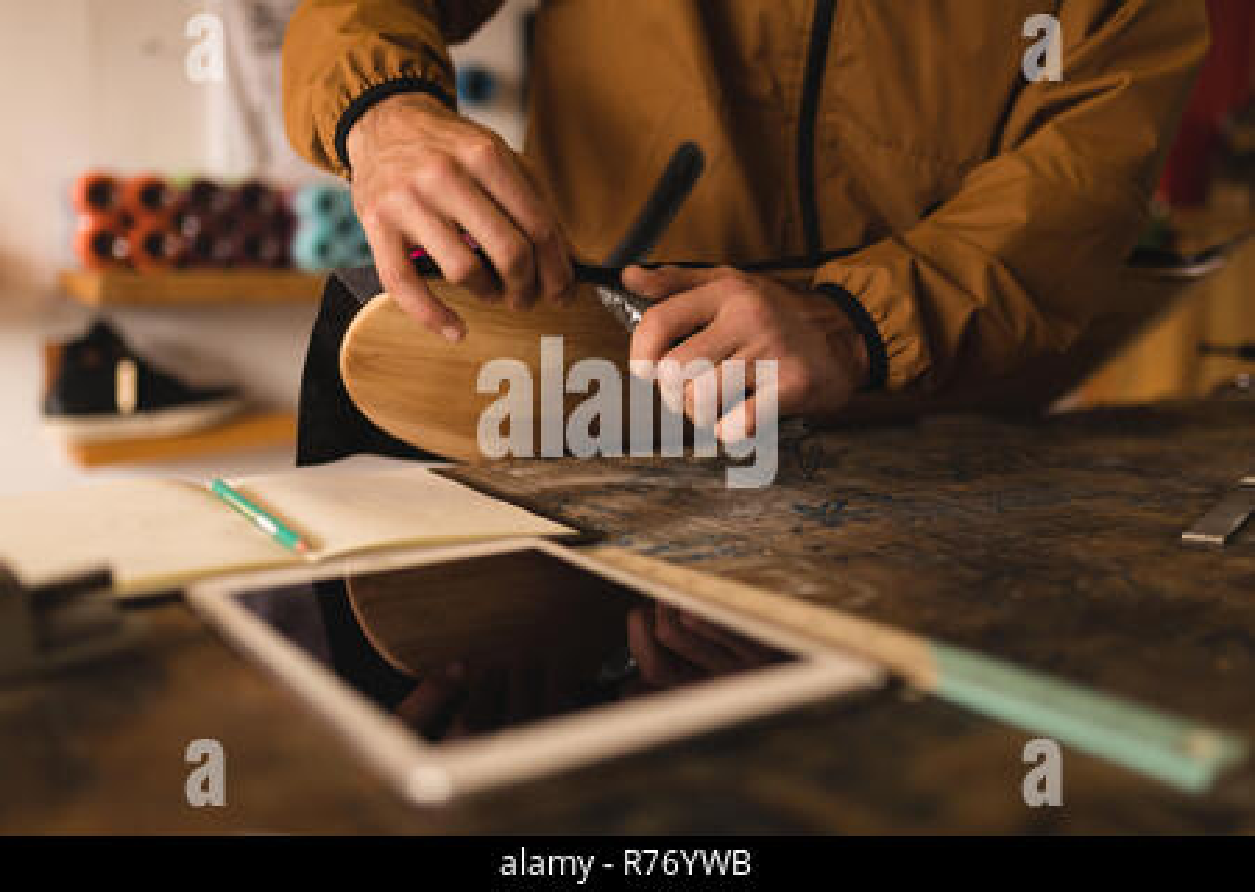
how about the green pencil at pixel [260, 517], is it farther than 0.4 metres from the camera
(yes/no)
yes
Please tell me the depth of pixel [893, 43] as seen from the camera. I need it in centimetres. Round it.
105 centimetres
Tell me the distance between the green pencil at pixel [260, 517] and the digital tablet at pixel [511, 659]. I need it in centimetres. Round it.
20 centimetres
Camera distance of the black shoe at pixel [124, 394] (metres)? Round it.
1.63 metres
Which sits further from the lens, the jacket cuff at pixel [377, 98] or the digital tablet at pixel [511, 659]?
the jacket cuff
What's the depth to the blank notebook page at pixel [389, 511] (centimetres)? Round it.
74 centimetres
